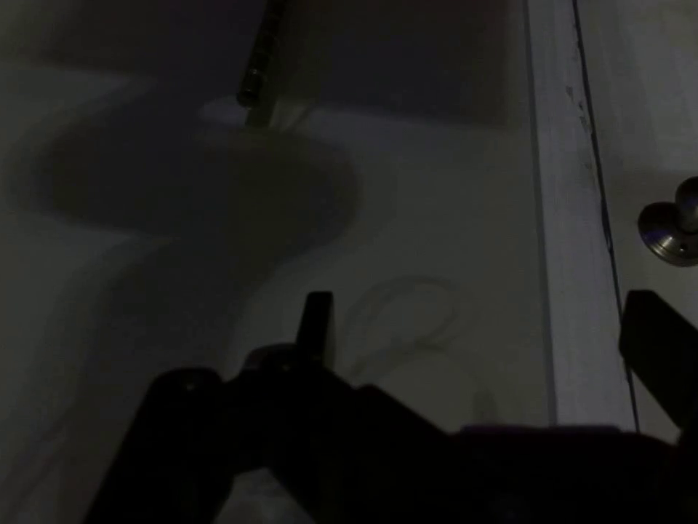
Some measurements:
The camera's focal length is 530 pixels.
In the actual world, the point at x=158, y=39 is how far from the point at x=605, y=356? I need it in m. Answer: 0.489 m
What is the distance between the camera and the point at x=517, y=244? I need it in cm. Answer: 44.3 cm
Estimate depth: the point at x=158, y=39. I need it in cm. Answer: 52.3 cm
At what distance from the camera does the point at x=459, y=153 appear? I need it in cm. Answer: 48.2 cm
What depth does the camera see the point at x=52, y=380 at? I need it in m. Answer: 0.367 m
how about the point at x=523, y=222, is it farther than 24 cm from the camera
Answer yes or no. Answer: yes
